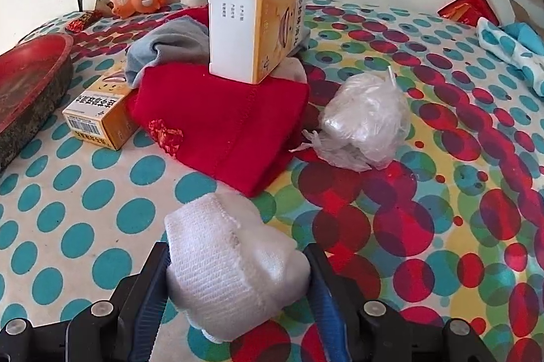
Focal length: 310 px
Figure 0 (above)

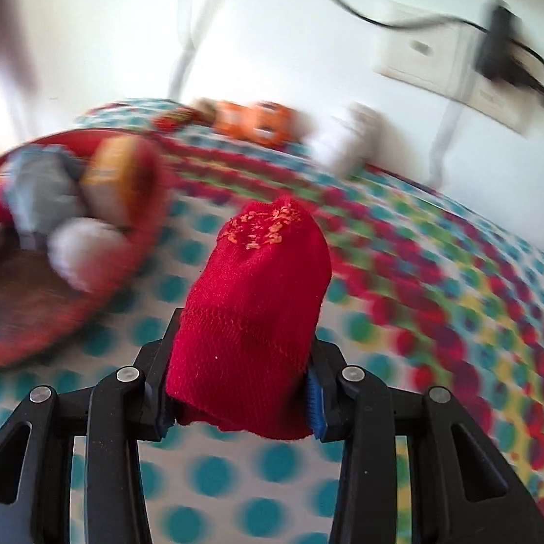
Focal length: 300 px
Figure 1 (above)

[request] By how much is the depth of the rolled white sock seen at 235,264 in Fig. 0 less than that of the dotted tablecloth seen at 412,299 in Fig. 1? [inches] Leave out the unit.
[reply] 4.5
